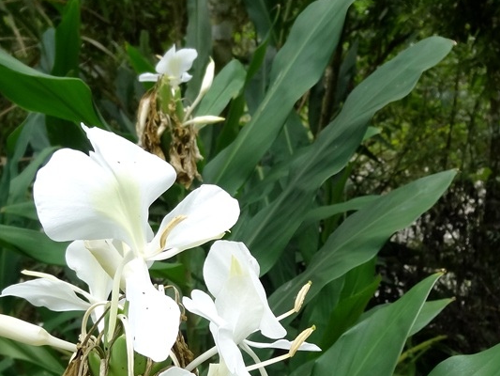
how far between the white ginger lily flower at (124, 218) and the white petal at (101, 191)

Approximately 0.6 inches.

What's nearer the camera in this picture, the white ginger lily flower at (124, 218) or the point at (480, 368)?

The white ginger lily flower at (124, 218).

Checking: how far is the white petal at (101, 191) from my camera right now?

Approximately 10.8 inches.

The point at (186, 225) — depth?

Approximately 11.5 inches.

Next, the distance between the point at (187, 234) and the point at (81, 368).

Approximately 2.9 inches.

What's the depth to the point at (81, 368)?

Approximately 11.5 inches.

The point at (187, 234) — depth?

Approximately 11.5 inches.

